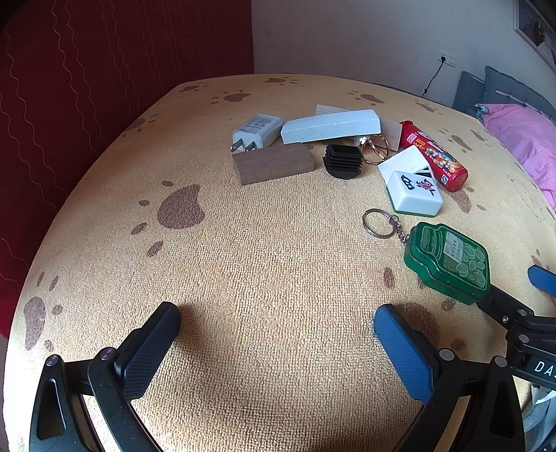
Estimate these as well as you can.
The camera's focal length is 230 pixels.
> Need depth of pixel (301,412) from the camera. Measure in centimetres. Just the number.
8
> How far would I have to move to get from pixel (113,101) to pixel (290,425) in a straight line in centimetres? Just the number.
40
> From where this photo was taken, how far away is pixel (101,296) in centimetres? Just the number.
11
